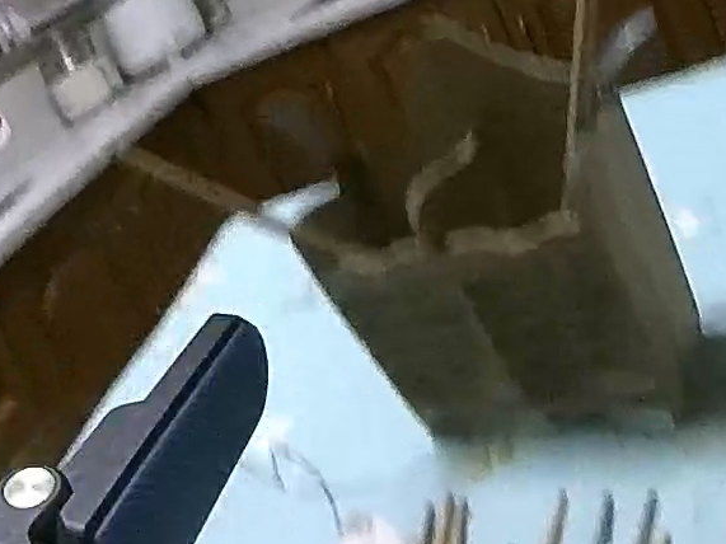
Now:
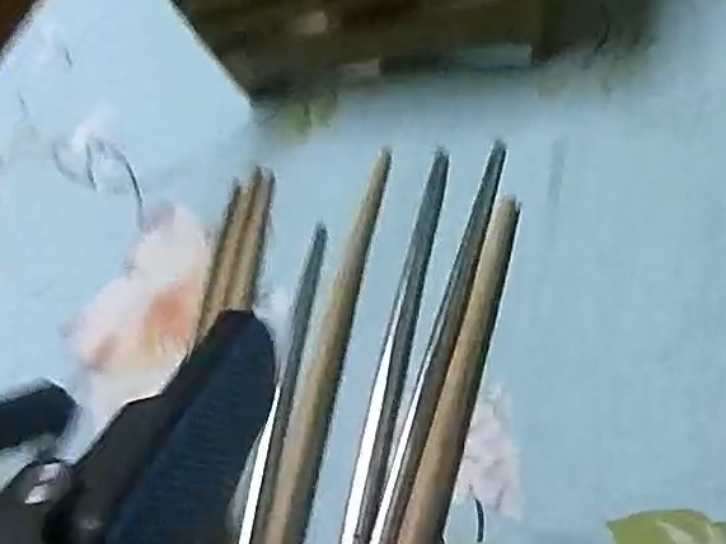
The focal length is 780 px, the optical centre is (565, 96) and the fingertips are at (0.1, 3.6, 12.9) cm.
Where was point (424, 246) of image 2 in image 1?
out of view
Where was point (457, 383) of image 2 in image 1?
out of view
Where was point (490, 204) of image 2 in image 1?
[649, 536]
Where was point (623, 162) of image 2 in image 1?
out of view
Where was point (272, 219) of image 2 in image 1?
[469, 540]
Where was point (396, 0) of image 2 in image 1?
[567, 376]
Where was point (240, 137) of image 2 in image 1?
[426, 464]
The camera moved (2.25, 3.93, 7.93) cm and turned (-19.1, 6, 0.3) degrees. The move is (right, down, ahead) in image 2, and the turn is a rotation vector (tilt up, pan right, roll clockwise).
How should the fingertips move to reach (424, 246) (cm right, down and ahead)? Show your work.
Same point in image 1: out of view, so can't triangulate
Depth by eye: about 20.1 cm
Right of the camera: about -3.7 cm
Down from the camera: about 4.0 cm
From the fingertips = (right, down, depth) - fingertips = (-3.7, 4.0, 20.1) - (0.1, 3.6, 12.9) = (-3.8, 0.4, 7.2) cm
Between the fingers? no
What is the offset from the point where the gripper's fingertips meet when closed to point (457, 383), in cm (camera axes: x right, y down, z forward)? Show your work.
Same point in image 1: out of view, so can't triangulate
Depth by eye: about 16.8 cm
Right of the camera: about -2.5 cm
Down from the camera: about 6.5 cm
From the fingertips = (right, down, depth) - fingertips = (-2.5, 6.5, 16.8) - (0.1, 3.6, 12.9) = (-2.6, 2.9, 3.9) cm
Between the fingers? no
